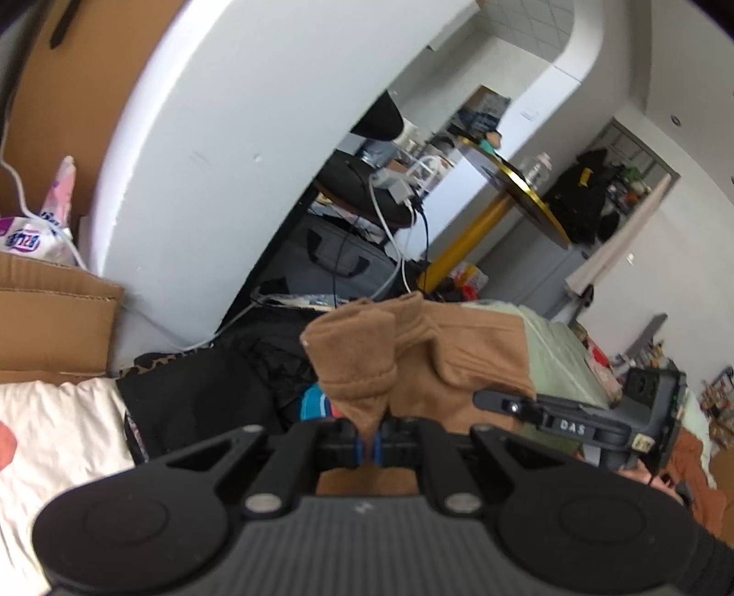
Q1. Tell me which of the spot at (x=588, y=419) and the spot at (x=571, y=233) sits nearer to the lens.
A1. spot at (x=588, y=419)

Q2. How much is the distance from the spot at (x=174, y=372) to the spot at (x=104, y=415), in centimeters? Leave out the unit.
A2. 14.0

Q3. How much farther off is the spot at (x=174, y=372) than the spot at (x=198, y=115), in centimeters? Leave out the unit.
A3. 13.6

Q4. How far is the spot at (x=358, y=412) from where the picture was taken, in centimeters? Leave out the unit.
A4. 11.5

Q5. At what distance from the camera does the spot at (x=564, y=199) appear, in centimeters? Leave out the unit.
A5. 210.4

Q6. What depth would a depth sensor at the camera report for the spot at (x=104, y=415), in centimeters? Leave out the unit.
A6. 38.1

